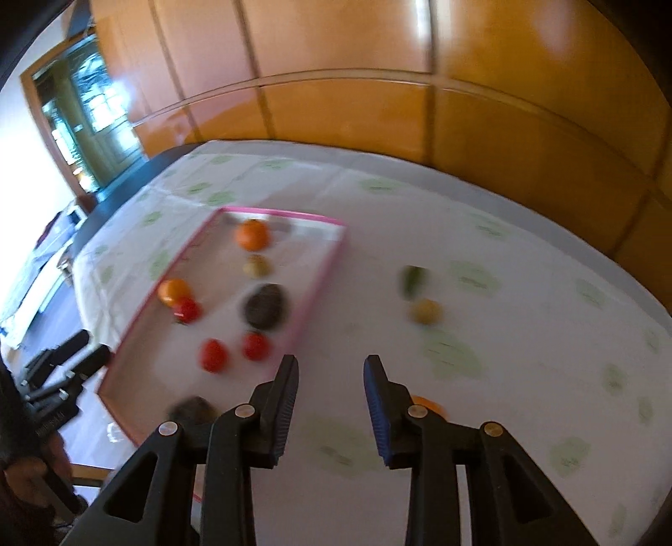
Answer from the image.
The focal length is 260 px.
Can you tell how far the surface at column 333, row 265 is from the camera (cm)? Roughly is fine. About 28 centimetres.
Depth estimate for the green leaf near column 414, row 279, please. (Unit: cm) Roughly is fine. The camera is 25 centimetres from the green leaf near column 414, row 279.
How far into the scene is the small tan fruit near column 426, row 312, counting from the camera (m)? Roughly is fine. Roughly 0.22 metres from the viewpoint.
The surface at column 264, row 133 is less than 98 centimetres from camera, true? Yes
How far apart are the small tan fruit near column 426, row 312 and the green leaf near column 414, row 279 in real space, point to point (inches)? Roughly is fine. It comes to 2 inches.
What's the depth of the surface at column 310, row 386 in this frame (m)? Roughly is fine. 0.21 metres or so.
